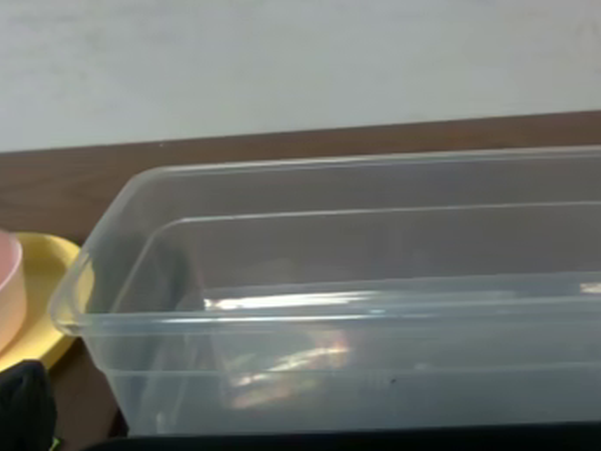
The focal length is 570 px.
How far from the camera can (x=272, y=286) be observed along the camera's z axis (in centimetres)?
37.5

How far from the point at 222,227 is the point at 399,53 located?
341 mm

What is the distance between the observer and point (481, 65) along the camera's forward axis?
59.7 centimetres

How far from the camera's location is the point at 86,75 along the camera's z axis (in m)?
0.604

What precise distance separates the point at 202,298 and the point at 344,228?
105mm

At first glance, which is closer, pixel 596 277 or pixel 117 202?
pixel 117 202

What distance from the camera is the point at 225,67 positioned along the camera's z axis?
598mm

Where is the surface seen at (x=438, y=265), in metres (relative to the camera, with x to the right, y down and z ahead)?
(0.089, 0.026, 0.361)

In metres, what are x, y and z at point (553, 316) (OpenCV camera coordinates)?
(0.094, 0.034, 0.208)

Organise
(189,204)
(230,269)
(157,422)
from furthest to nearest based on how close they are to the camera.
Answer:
1. (230,269)
2. (189,204)
3. (157,422)

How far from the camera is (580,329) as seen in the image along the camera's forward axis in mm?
215

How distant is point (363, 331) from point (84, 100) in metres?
0.508

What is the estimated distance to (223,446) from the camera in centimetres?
23.5

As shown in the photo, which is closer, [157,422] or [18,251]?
[157,422]

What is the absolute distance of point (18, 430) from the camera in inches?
3.43

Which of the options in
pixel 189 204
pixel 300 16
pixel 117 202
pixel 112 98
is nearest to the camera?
pixel 117 202

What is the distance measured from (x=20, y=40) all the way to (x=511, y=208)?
51.8cm

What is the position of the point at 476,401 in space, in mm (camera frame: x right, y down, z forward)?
(75, 75, 240)

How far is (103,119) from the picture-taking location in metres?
0.630

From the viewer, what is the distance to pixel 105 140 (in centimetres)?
64.4

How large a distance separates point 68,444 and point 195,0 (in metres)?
0.430

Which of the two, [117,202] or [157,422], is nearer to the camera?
[157,422]

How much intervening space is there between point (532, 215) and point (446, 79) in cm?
31.3
